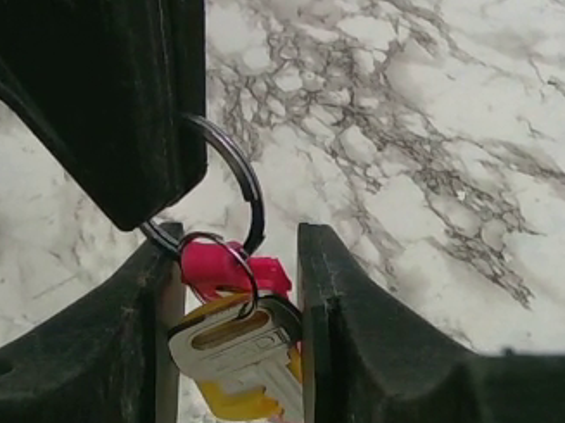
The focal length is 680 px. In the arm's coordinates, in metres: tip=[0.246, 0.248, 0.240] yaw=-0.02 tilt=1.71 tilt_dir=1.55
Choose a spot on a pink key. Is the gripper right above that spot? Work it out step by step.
Pink key: at (215, 271)
Going straight down, the gripper lands at: (243, 235)
Gap right in the image ≈ -0.003 m
Gap up in the image ≈ -0.024 m
Image right, in the arm's axes = (cos(yaw), sin(yaw)) = (cos(-0.02), sin(-0.02)) = (1.000, -0.020)
Image up, in the arm's axes = (-sin(yaw), cos(yaw)) = (0.020, 1.000)
Move = gap right × image right + gap up × image up = -0.003 × (1.000, -0.020) + (-0.024) × (0.020, 1.000) = (-0.003, -0.024) m
Goal = tip + move = (0.246, 0.248) + (-0.003, -0.024) = (0.243, 0.224) m
Length of the move = √((-0.003)² + (-0.024)²) = 0.024 m
Lined up (within 0.02 m)? 0.024 ≥ 0.02, so no
